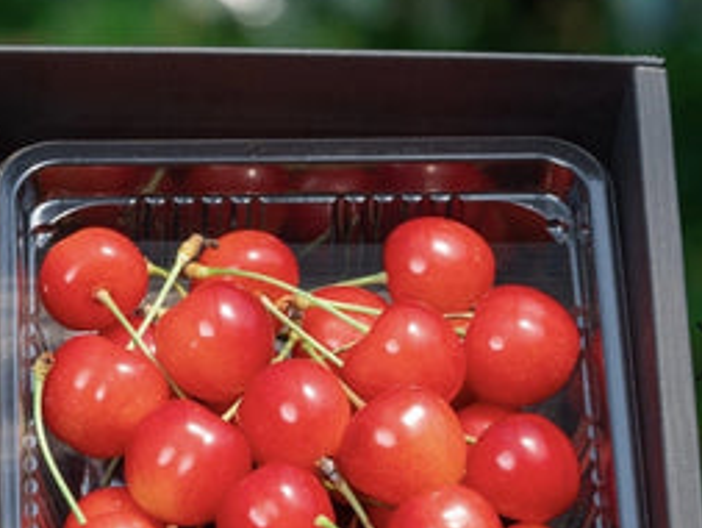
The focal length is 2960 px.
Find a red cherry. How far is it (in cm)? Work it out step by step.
Position in the image: (403, 446)
Edges: (339, 468), (461, 426)
Size in pixels = sqrt((461 - 339)**2 + (468 - 426)**2) = 129 px
Physical size ~ 2.5 cm
Distance = focal length * physical size / size in pixels = 2960 * 2.5 / 129 = 57.4 cm
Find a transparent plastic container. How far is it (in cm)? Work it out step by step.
Position in the image: (328, 245)
Edges: (1, 345), (622, 357)
Size in pixels = sqrt((622 - 1)**2 + (357 - 345)**2) = 621 px
Physical size ~ 13.0 cm
Distance = focal length * physical size / size in pixels = 2960 * 13.0 / 621 = 62.0 cm
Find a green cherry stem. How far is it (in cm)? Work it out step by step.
Position in the image: (45, 437)
Edges: (37, 357), (79, 523)
Size in pixels = sqrt((79 - 37)**2 + (523 - 357)**2) = 171 px
Physical size ~ 3.4 cm
Distance = focal length * physical size / size in pixels = 2960 * 3.4 / 171 = 58.9 cm
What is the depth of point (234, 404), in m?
0.598
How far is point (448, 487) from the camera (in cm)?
57.3
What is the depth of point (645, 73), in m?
0.596
